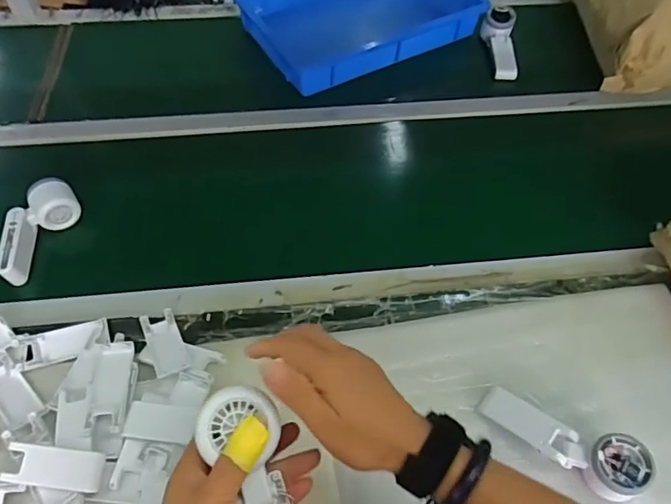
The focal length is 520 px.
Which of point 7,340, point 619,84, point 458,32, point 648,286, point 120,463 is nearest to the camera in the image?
point 120,463

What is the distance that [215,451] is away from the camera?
34.9cm

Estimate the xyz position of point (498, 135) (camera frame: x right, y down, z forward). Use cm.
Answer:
(32.7, -23.3, 104.4)

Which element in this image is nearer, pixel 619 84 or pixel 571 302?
pixel 571 302

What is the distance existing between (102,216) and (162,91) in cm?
28.3

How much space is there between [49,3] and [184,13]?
0.923 feet

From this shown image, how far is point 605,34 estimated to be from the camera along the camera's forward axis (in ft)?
3.034

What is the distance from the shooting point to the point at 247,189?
0.797 m

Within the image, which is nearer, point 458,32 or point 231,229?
point 231,229

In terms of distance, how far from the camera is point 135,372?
596 millimetres

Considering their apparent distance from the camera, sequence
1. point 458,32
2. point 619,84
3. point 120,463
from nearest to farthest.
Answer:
1. point 120,463
2. point 619,84
3. point 458,32

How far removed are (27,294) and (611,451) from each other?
29.16 inches

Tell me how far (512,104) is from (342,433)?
2.542 ft

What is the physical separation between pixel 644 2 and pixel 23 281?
3.455 feet

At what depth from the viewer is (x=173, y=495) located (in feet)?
1.116

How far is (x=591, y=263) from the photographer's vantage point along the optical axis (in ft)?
2.359

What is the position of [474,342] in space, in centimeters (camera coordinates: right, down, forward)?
(17.1, 11.1, 64.5)

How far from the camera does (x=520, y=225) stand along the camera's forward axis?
40.46 inches

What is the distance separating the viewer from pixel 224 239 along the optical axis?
0.797m

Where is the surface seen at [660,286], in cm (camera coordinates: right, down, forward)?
(43.3, 4.6, 70.0)

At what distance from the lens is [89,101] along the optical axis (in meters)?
0.898

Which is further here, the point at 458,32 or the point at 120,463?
the point at 458,32

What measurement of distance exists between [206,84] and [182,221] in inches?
11.83
